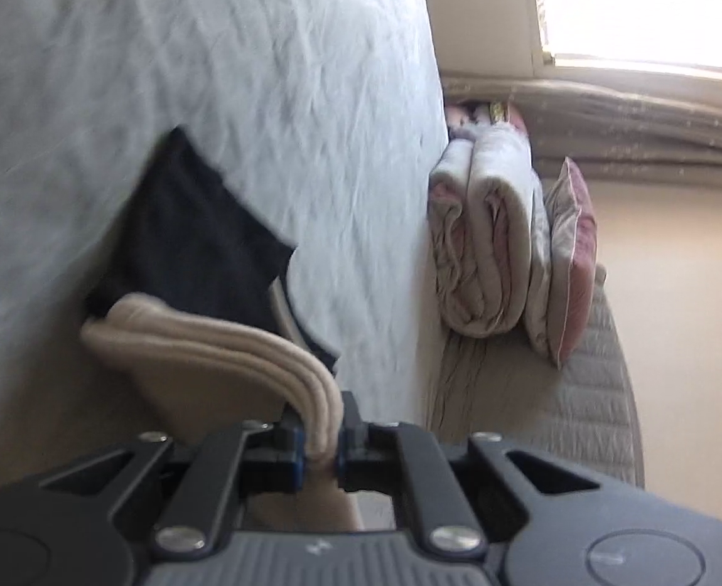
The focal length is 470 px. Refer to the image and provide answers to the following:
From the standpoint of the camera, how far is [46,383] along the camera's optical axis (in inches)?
6.99

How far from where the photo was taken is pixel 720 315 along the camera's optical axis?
4.917ft

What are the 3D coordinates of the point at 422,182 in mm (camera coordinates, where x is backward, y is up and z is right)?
(-1101, 264, 150)

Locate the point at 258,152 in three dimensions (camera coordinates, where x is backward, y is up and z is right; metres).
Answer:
(-0.364, 0.115, -0.083)

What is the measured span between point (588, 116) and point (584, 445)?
1787 mm

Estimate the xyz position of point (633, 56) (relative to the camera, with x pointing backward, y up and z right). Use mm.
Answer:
(-2112, 1341, 1611)

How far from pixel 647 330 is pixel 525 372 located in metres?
0.62

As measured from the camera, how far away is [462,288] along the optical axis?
1312 mm

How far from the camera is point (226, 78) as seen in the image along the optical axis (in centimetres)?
30.8

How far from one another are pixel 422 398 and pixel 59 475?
3.433 ft

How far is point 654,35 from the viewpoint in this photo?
1.98m

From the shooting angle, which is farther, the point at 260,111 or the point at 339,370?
the point at 339,370

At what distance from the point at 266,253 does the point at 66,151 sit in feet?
0.56

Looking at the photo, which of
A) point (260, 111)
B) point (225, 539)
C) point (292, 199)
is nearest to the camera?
point (225, 539)

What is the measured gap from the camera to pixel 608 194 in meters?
2.34

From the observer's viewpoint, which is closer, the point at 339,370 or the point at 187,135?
the point at 187,135

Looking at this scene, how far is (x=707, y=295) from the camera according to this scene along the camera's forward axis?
1607 mm

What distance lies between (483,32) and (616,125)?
0.88m

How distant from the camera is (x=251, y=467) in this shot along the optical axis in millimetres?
93

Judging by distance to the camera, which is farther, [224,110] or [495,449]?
[224,110]

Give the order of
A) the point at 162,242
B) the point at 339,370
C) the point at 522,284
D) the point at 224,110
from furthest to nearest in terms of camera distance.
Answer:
the point at 522,284, the point at 339,370, the point at 224,110, the point at 162,242

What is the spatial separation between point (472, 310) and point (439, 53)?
5.395 ft

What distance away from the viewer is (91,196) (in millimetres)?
200
